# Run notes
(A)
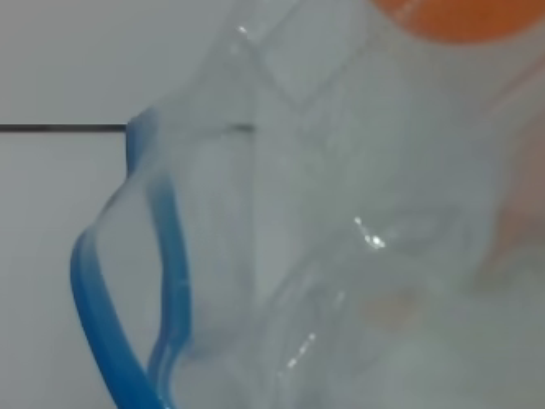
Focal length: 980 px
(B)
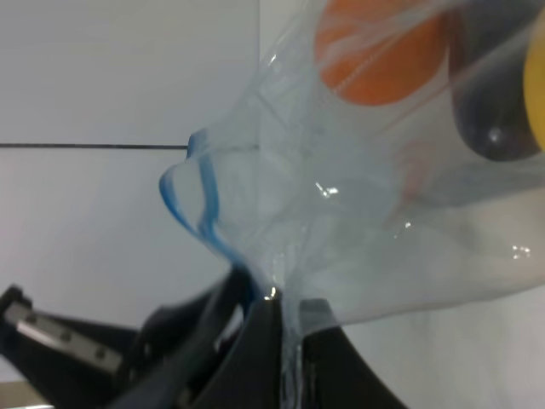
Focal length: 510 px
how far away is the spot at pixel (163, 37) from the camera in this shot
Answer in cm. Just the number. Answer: 52.4
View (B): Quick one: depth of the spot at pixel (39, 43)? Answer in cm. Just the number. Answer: 52.6
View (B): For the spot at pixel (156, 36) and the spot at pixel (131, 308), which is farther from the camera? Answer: spot at pixel (156, 36)
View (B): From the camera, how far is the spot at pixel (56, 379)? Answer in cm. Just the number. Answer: 9.6
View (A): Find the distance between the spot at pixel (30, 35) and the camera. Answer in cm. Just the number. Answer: 54.8
